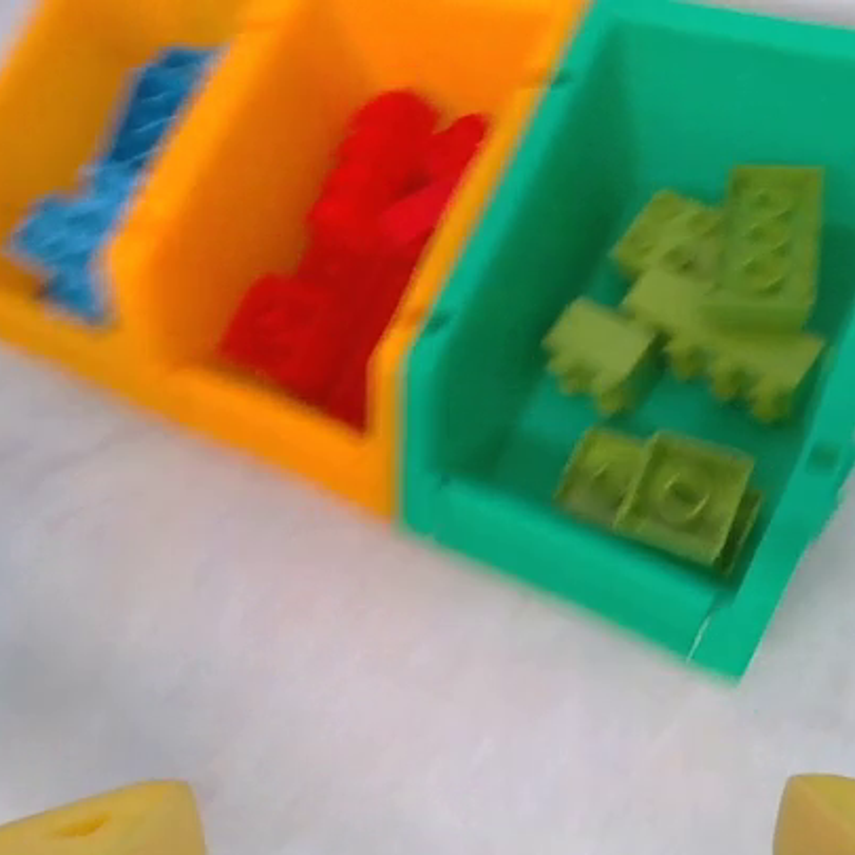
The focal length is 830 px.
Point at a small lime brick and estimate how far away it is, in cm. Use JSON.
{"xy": [682, 505], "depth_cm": 25.3}
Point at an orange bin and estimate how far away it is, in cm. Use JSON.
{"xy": [214, 222], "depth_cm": 30.7}
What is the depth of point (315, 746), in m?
0.304
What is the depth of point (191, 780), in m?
0.314
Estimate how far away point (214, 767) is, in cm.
31.3
